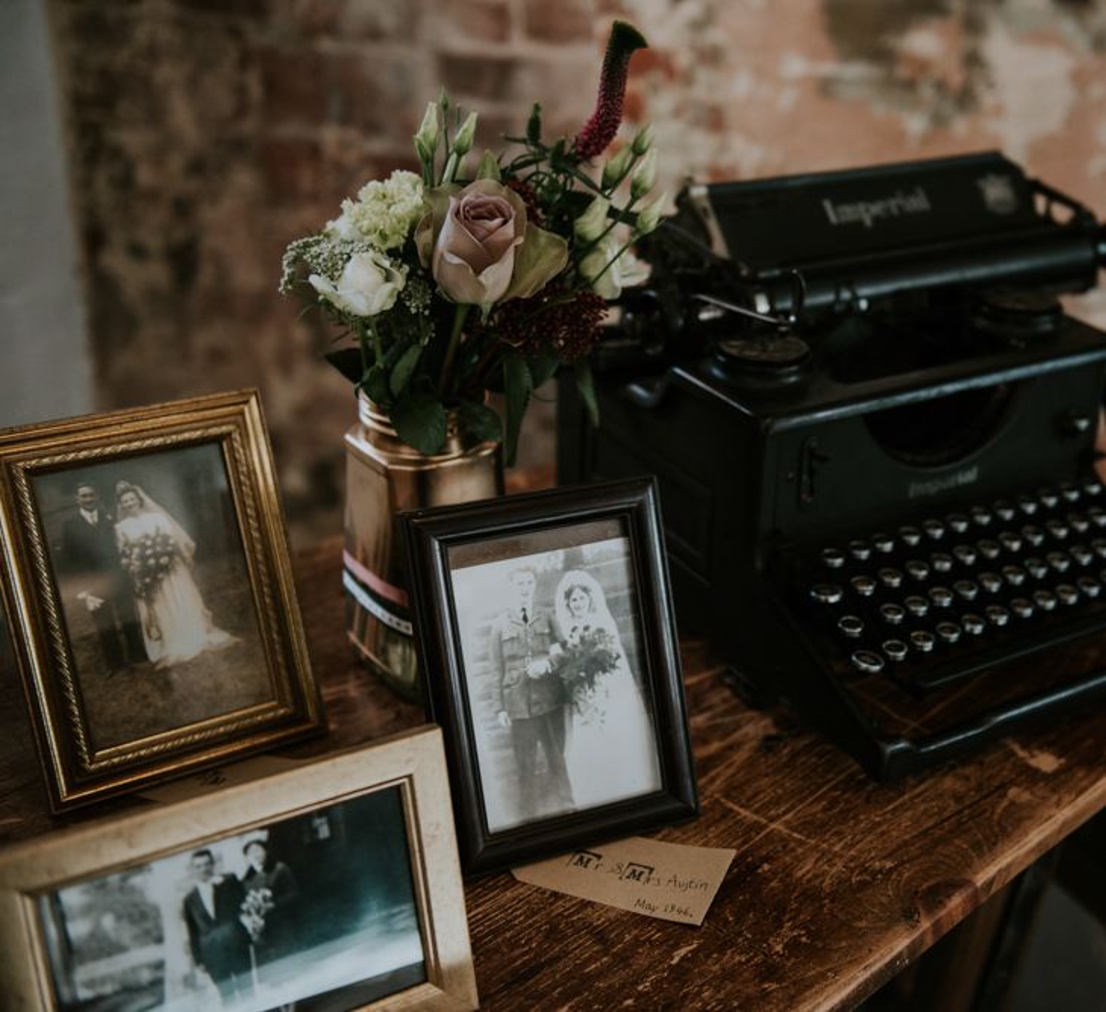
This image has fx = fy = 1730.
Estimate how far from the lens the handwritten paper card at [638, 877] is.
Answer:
91.3cm.
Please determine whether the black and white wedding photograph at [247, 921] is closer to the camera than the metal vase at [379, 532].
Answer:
Yes.
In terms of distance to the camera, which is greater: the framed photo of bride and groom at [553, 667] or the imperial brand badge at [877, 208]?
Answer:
The imperial brand badge.
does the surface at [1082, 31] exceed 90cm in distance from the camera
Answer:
Yes.
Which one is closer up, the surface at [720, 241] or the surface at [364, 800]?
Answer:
The surface at [364, 800].
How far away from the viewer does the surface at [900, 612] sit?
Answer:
103.9cm.
